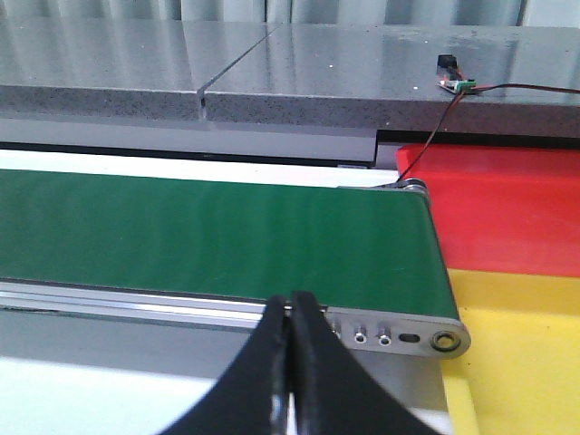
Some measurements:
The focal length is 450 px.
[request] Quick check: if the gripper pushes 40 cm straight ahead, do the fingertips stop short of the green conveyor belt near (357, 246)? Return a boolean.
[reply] False
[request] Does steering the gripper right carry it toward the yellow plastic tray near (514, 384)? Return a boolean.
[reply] True
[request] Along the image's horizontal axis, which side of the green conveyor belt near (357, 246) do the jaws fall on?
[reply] left
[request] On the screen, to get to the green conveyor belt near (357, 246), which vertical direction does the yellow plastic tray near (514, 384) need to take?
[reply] up
